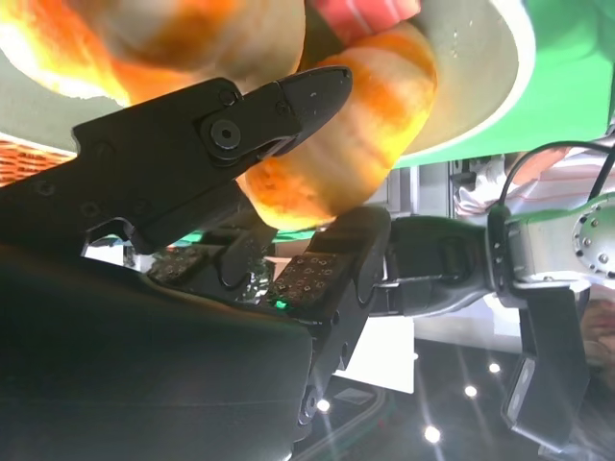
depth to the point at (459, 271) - 30.5 centimeters
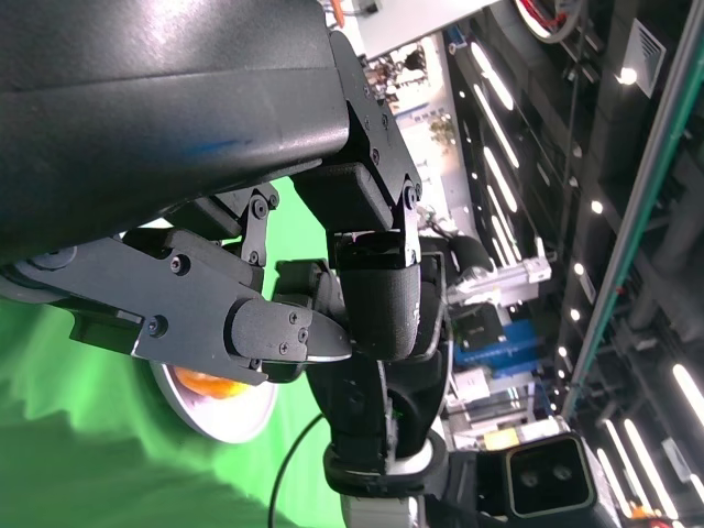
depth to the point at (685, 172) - 288.0 centimeters
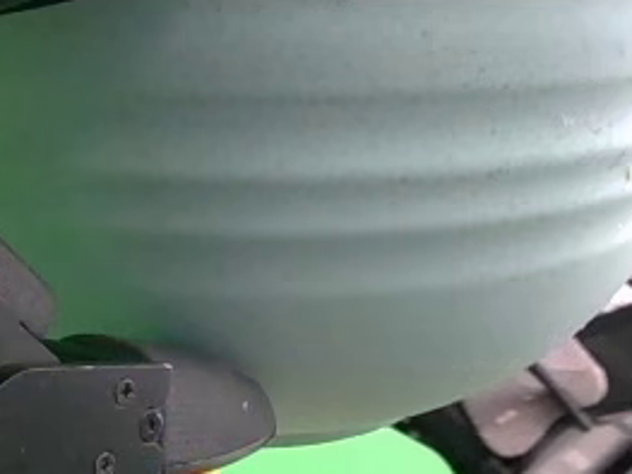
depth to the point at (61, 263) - 13.8 centimeters
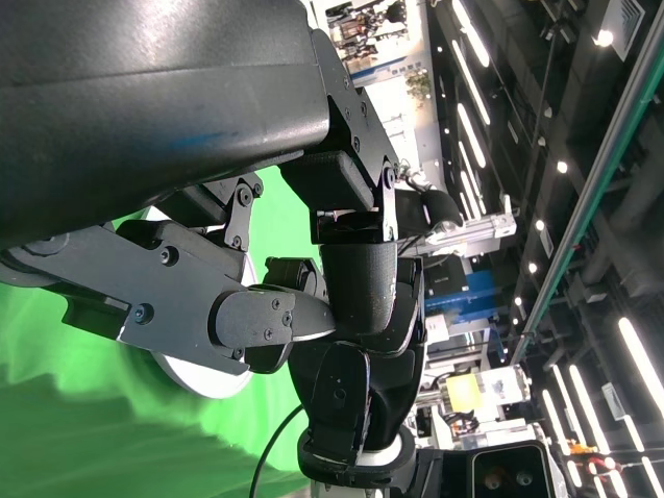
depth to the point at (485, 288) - 507.2 centimeters
